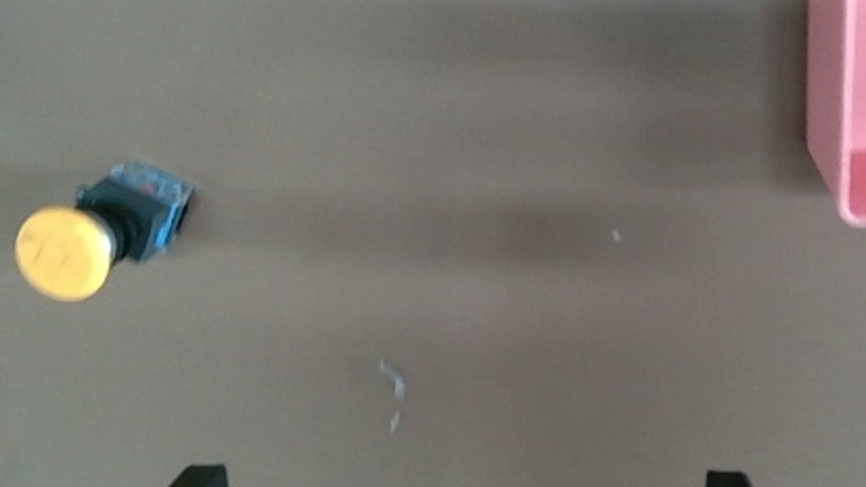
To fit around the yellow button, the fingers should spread 40mm.
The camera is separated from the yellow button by 325mm.
